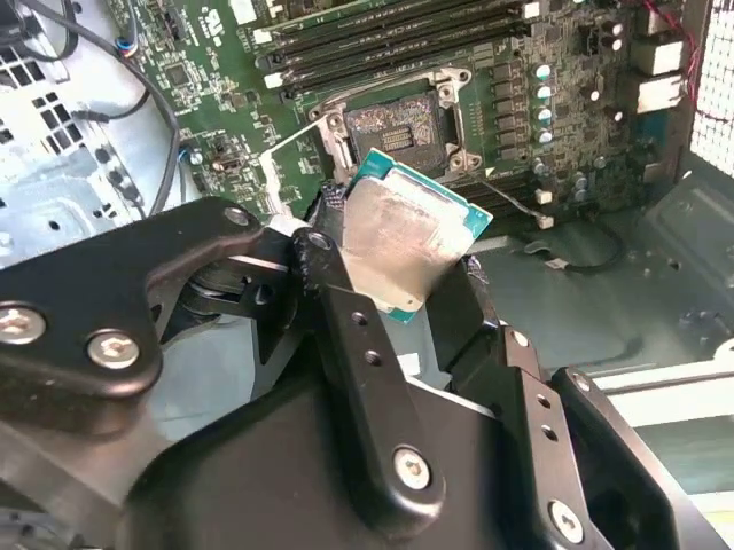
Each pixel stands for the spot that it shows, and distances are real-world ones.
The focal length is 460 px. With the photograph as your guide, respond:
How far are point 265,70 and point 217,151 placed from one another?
63mm

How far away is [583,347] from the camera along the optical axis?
9.67 inches

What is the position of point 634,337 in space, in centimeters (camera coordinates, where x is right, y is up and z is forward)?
(14.3, -3.4, 24.0)

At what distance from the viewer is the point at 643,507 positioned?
86 mm

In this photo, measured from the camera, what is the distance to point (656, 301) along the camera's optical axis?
0.253 meters

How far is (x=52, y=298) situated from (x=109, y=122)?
0.294 meters

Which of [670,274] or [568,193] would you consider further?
[568,193]

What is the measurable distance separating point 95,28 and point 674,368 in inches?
14.47

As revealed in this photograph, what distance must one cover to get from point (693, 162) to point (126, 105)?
1.152 ft

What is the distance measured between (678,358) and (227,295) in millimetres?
222

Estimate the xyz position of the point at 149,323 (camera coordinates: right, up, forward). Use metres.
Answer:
(-0.032, -0.007, 0.067)

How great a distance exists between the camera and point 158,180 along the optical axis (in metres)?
0.332

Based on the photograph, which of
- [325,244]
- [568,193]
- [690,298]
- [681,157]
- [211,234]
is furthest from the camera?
[568,193]

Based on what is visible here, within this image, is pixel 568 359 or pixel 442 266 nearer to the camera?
pixel 442 266

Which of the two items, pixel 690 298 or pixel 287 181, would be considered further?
pixel 287 181

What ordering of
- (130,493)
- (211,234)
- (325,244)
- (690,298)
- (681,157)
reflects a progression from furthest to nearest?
(681,157)
(690,298)
(325,244)
(211,234)
(130,493)

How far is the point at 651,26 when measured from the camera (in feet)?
0.796

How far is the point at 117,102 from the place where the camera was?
0.975ft

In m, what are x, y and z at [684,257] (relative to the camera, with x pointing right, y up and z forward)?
(0.170, 0.008, 0.240)

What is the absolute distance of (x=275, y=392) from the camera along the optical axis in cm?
7.3

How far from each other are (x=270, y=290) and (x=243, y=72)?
21.5 cm

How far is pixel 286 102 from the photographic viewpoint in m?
0.284

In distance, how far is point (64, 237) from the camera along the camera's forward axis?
249 millimetres
